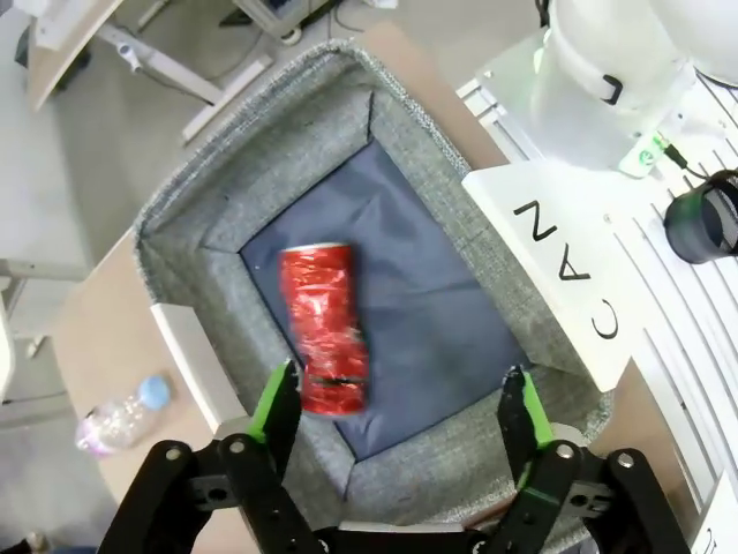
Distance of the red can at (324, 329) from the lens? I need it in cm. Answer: About 30.2cm
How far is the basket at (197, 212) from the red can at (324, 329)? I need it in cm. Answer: About 14.1cm
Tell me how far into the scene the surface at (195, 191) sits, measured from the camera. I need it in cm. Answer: About 29.3cm
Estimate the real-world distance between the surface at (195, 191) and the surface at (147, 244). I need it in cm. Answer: About 5.6cm
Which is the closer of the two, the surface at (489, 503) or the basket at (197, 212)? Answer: The surface at (489, 503)
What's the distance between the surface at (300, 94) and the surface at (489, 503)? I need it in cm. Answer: About 28.3cm
